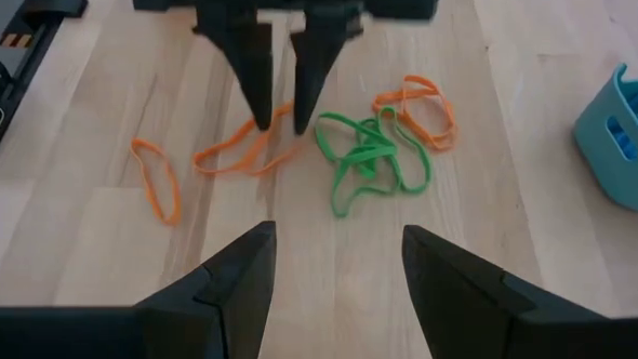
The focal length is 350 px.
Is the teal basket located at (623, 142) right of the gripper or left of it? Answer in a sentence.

To reach the teal basket located at (623, 142), the hand has to go right.

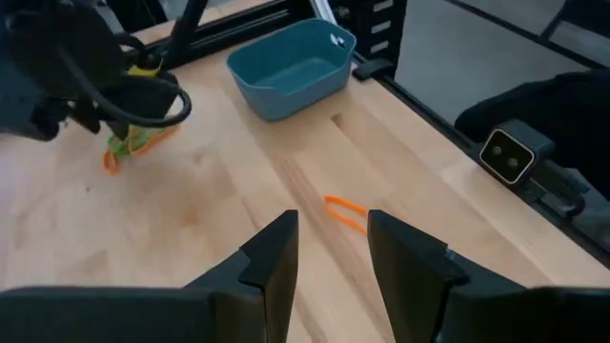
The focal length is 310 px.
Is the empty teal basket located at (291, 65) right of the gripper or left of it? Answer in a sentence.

To reach the empty teal basket located at (291, 65), the hand has to go left.

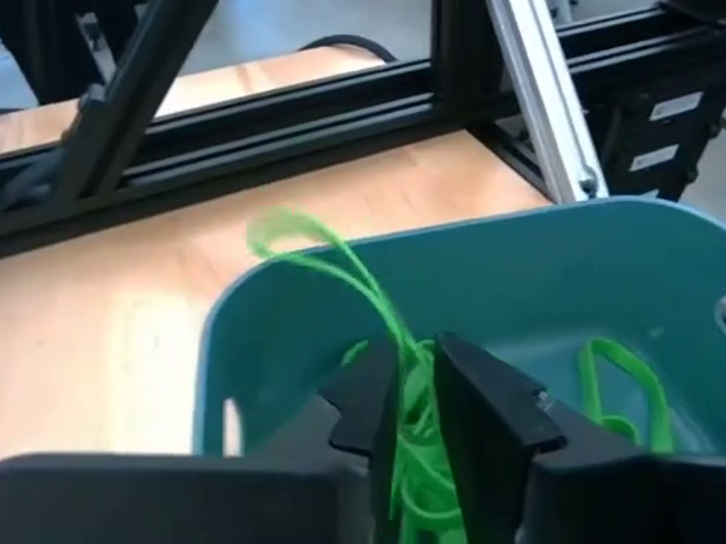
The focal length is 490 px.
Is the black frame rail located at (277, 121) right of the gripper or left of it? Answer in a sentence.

To reach the black frame rail located at (277, 121), the hand has to go left.

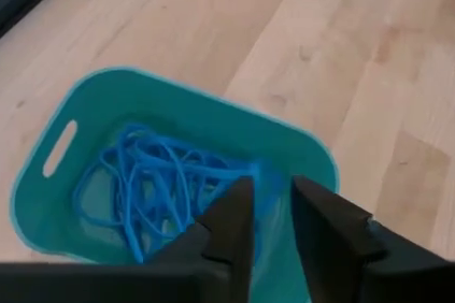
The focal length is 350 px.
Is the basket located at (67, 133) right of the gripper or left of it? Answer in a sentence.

To reach the basket located at (67, 133), the hand has to go left.

